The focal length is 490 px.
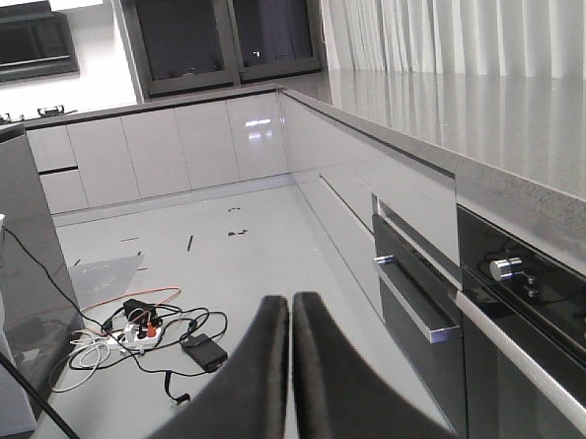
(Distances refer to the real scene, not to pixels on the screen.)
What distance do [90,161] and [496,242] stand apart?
350.1 centimetres

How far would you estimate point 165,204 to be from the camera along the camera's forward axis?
3903 mm

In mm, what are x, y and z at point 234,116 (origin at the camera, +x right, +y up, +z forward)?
(-456, 796, 3757)

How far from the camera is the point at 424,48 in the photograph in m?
2.443

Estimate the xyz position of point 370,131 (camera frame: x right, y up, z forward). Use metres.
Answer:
(0.208, 0.237, 1.311)

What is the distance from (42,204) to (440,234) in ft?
5.347

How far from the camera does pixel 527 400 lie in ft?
2.557

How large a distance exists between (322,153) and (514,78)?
0.853m

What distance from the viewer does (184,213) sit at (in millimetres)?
3650

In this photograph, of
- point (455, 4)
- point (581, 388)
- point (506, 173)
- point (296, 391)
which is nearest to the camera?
point (296, 391)

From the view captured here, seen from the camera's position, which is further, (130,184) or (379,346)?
(130,184)

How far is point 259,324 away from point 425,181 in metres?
0.959

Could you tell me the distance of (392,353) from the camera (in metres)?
1.484

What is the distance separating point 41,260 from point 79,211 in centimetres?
204.6

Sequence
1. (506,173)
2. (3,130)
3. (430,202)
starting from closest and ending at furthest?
1. (506,173)
2. (430,202)
3. (3,130)

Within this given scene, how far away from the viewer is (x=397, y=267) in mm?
1385

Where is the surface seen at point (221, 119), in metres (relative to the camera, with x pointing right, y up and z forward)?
(-0.554, 0.772, 3.750)

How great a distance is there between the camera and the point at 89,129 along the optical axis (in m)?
3.617

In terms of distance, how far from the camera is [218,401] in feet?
0.242

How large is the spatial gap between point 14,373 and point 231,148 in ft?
8.825

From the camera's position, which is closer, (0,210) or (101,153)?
(0,210)

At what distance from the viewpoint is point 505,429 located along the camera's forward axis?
0.900 meters

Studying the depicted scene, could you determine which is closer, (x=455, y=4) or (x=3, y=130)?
(x=3, y=130)
